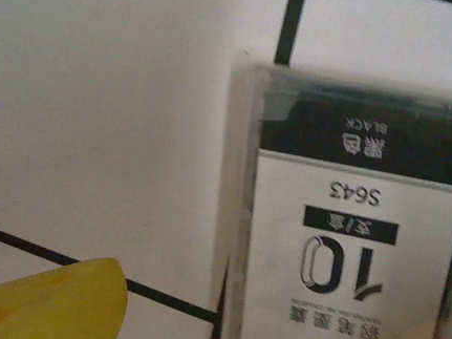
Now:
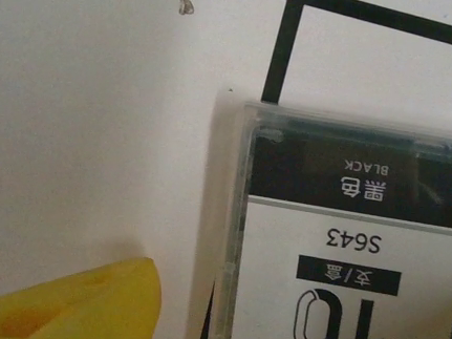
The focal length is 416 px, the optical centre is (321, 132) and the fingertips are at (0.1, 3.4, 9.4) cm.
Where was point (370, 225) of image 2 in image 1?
[370, 179]
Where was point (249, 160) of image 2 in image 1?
[259, 118]
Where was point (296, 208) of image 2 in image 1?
[302, 162]
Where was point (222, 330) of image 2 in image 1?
[240, 269]
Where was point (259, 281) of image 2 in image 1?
[270, 227]
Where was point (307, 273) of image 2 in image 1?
[313, 221]
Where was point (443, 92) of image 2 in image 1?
[447, 53]
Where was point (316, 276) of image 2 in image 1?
[320, 224]
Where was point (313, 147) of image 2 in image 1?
[317, 107]
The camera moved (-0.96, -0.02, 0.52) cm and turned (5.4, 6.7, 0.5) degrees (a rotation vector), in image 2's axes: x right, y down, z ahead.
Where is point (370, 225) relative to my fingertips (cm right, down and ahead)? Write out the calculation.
In image 1: (370, 179)
Lens distortion: small
Corrected for the turn = (370, 179) rotated by (-5.4, -6.7, -0.5) degrees = (322, 219)
Disparity in x = 322 - 370 = -48 px
Pixels from centre = 322 - 321 = 1 px
Depth = (focal length * move right - pixels from centre * move ahead) / disparity = (416 * (-0.96) - 1 * 0.52) / (-48) = (-399.36 - 0.52) / (-48) = -399.88 / (-48) = 8.3 cm
Right of the camera = (x - centre x) * depth / focal length = (370 - 321) * 8.3 / 416 = 1.0 cm
Down from the camera = (y - centre y) * depth / focal length = (225 - 132) * 8.3 / 416 = 1.9 cm
Offset = (right, down, depth) - fingertips = (1.0, 1.9, 8.3) - (0.1, 3.4, 9.4) = (0.9, -1.5, -1.1) cm
Would closing now pinch that exact spot? no
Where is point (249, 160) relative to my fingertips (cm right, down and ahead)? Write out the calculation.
In image 1: (259, 118)
Lens distortion: small
Corrected for the turn = (259, 118) rotated by (-5.4, -6.7, -0.5) degrees = (208, 158)
Disparity in x = 208 - 249 = -41 px
Pixels from centre = 208 - 321 = -113 px
Depth = (focal length * move right - pixels from centre * move ahead) / disparity = (416 * (-0.96) - (-113) * 0.52) / (-41) = (-399.36 - (-58.76)) / (-41) = -340.6 / (-41) = 8.3 cm
Right of the camera = (x - centre x) * depth / focal length = (249 - 321) * 8.3 / 416 = -1.4 cm
Down from the camera = (y - centre y) * depth / focal length = (160 - 132) * 8.3 / 416 = 0.6 cm
Offset = (right, down, depth) - fingertips = (-1.4, 0.6, 8.3) - (0.1, 3.4, 9.4) = (-1.5, -2.8, -1.1) cm
Would closing now pinch that exact spot? no
